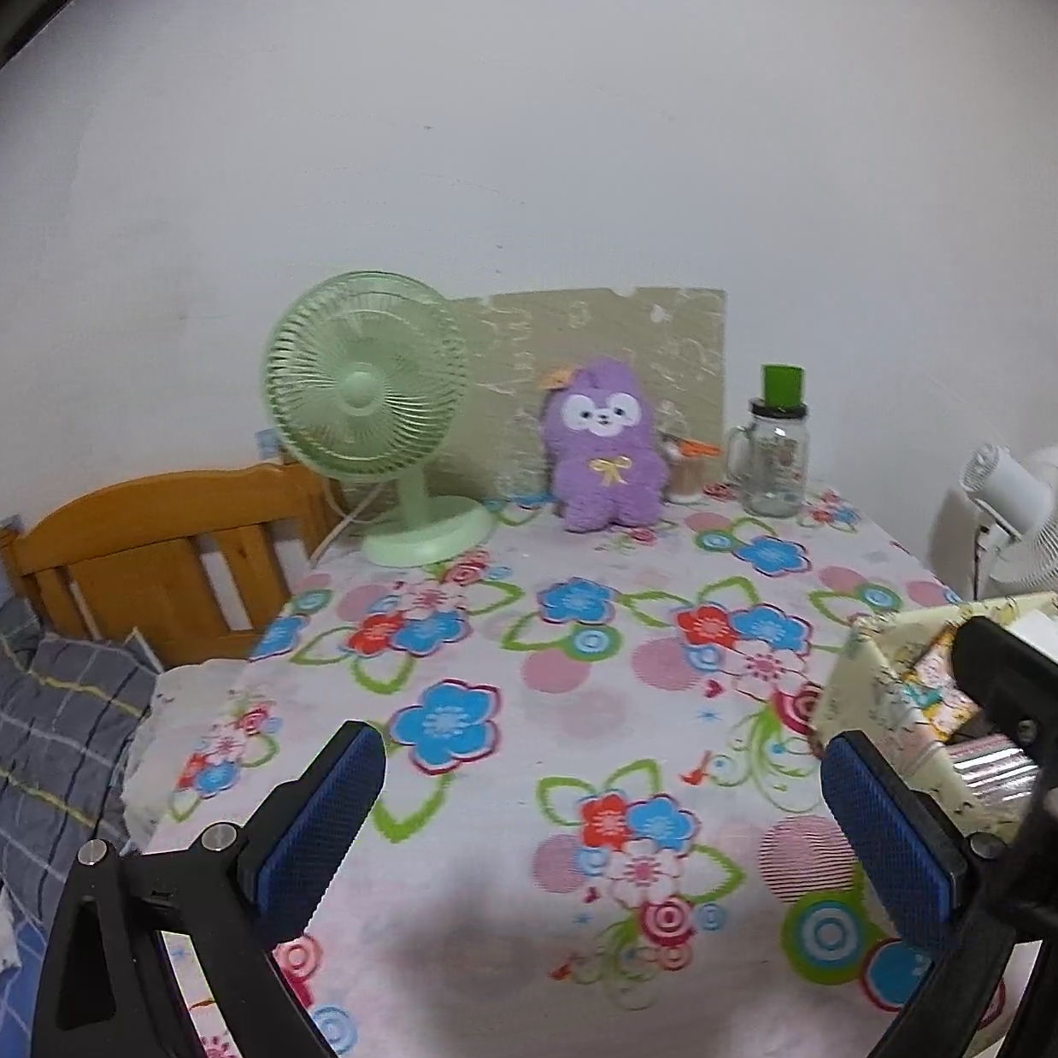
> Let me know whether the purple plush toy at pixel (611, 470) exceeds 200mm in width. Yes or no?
No
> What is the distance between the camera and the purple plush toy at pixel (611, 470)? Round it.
60cm or so.
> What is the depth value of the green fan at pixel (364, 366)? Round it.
Close to 42cm.
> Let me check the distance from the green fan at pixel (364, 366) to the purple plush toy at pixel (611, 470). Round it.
~30cm
